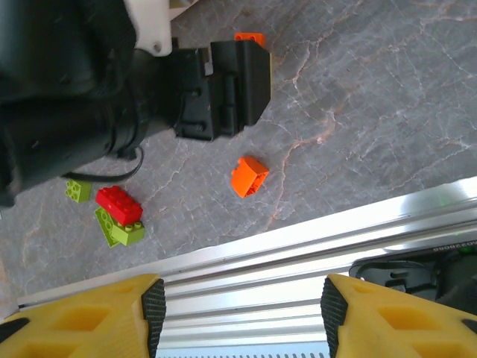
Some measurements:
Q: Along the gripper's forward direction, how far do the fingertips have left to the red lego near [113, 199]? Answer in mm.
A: 285 millimetres
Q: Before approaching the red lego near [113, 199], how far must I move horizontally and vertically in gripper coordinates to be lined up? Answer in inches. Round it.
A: 7 inches to the left, 5 inches down
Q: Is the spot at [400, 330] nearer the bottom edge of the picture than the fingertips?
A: yes
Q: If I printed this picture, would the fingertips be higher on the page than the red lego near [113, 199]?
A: no
